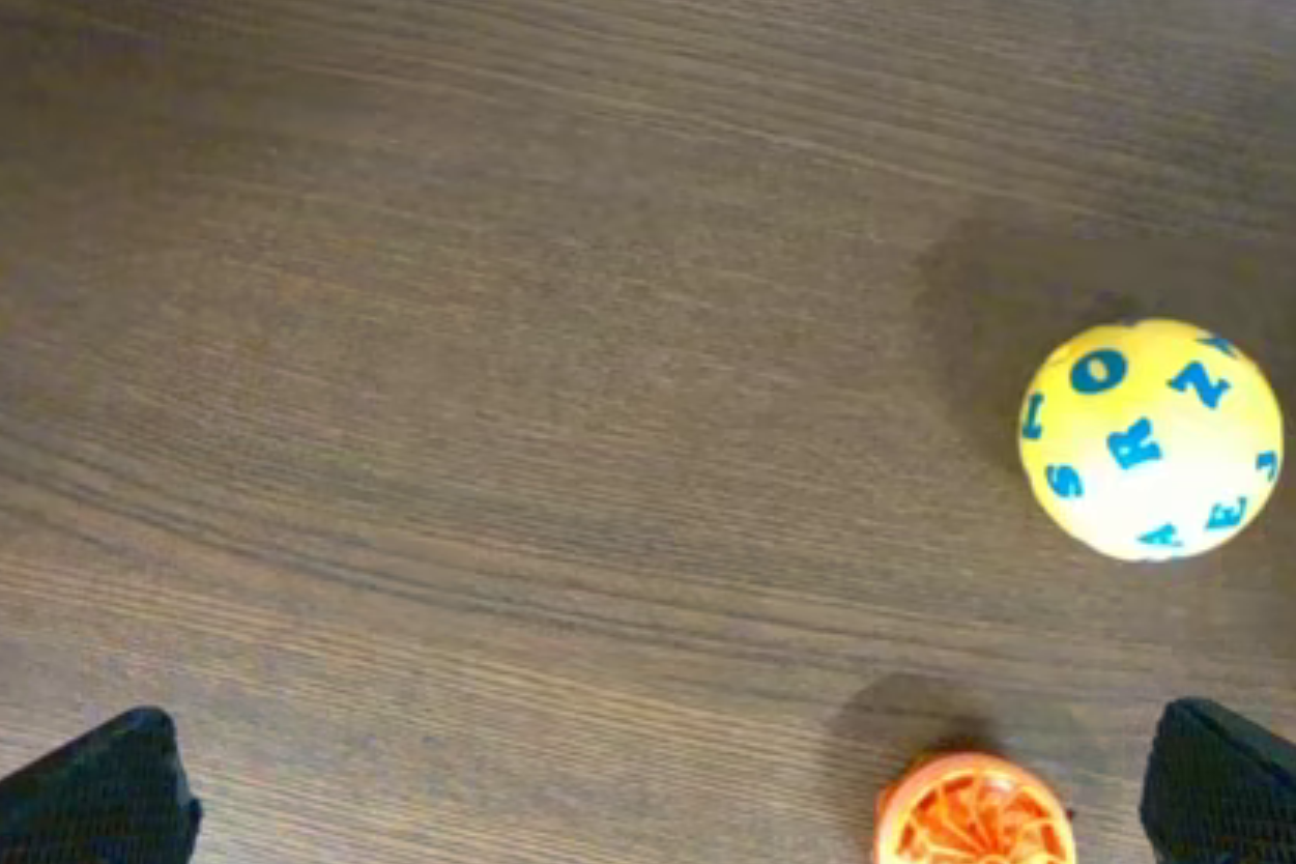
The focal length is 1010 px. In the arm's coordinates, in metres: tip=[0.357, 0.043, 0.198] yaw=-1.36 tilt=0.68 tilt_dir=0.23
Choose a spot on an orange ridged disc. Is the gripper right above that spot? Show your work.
Orange ridged disc: pixel (974, 837)
Where the gripper would land: (685, 674)
Gap right in the picture ≈ 0.076 m
Gap up in the picture ≈ -0.041 m
Picture right, in the arm's axes = (cos(yaw), sin(yaw)) = (cos(-1.36), sin(-1.36)) = (0.209, -0.978)
Picture up, in the arm's axes = (-sin(yaw), cos(yaw)) = (0.978, 0.209)
Move = gap right · picture right + gap up · picture up = 0.076 · (0.209, -0.978) + (-0.041) · (0.978, 0.209) = (-0.024, -0.083) m
New position = tip + move = (0.357, 0.043) + (-0.024, -0.083) = (0.333, -0.040) m
Length of the move = √((-0.024)² + (-0.083)²) = 0.086 m
Lined up (within 0.02 m)? 0.086 ≥ 0.02, so no
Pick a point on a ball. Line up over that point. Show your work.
Ball: pixel (1148, 411)
Where the gripper would land: (685, 674)
Gap right in the picture ≈ 0.114 m
Gap up in the picture ≈ 0.067 m
Picture right, in the arm's axes = (cos(yaw), sin(yaw)) = (cos(-1.36), sin(-1.36)) = (0.209, -0.978)
Picture up, in the arm's axes = (-sin(yaw), cos(yaw)) = (0.978, 0.209)
Move = gap right · picture right + gap up · picture up = 0.114 · (0.209, -0.978) + 0.067 · (0.978, 0.209) = (0.089, -0.097) m
New position = tip + move = (0.357, 0.043) + (0.089, -0.097) = (0.446, -0.054) m
Length of the move = √(0.089² + (-0.097)²) = 0.132 m
Already lined up (within 0.02 m)? 0.132 ≥ 0.02, so no
